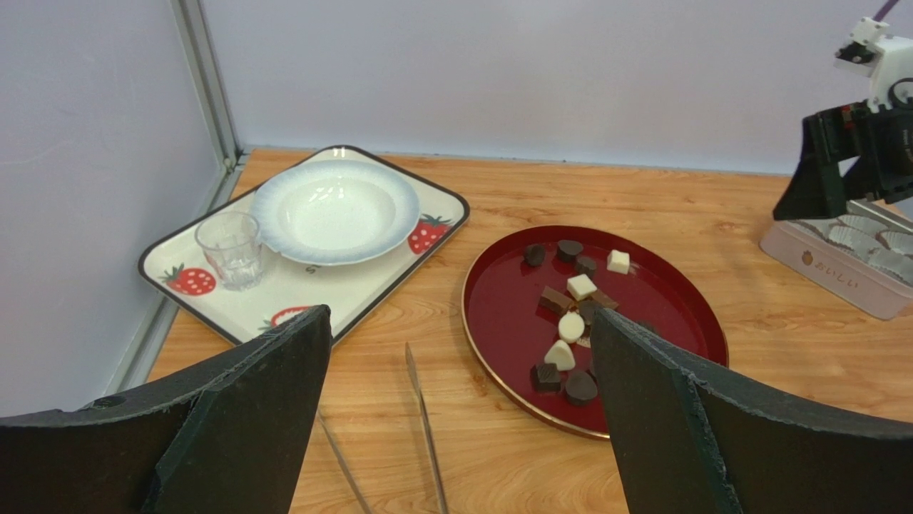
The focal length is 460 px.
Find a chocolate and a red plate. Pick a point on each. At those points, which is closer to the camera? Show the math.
Chocolate: pixel (581, 391), depth ≈ 45.7 cm
Red plate: pixel (511, 327), depth ≈ 53.0 cm
Depths: 45.7 < 53.0
Answer: chocolate
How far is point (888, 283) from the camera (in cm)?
58.0
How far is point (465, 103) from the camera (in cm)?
73.6
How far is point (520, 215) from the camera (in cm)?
68.3
